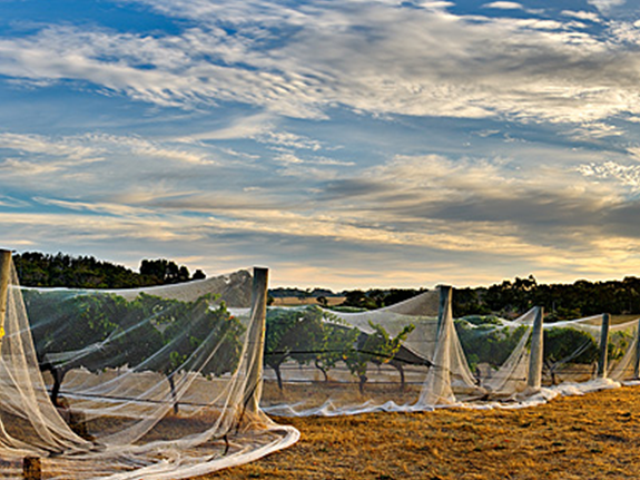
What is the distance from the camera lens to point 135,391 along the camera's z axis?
25.8 feet

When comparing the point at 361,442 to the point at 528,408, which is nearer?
the point at 361,442

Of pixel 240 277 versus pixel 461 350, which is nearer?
pixel 240 277

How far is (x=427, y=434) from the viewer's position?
29.3 feet

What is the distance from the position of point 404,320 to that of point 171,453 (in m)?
6.41

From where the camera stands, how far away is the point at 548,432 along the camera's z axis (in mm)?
9480

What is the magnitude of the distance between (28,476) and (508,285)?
1488 inches

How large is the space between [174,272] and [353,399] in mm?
11941

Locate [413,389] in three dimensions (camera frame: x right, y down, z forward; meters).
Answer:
(1.45, 2.36, 12.20)

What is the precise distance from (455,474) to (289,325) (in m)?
4.76

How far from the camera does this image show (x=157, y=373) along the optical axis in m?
7.84

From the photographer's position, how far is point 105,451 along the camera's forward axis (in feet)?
21.4

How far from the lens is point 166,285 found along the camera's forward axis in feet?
26.2

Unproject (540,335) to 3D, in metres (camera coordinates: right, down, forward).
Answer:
(4.14, 1.82, 14.95)

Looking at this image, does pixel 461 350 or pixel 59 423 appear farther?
pixel 461 350

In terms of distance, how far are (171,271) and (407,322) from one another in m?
11.6

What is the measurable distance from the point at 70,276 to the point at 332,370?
1759cm

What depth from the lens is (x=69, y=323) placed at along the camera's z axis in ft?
25.5

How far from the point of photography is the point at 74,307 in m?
7.87

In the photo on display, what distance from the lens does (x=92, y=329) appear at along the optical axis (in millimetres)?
7927

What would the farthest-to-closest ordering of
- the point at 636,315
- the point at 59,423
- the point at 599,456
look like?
1. the point at 636,315
2. the point at 599,456
3. the point at 59,423

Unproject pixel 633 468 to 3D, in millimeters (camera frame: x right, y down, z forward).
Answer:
(2893, 2126, 7405)

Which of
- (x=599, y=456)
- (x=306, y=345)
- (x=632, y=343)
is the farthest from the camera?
(x=632, y=343)
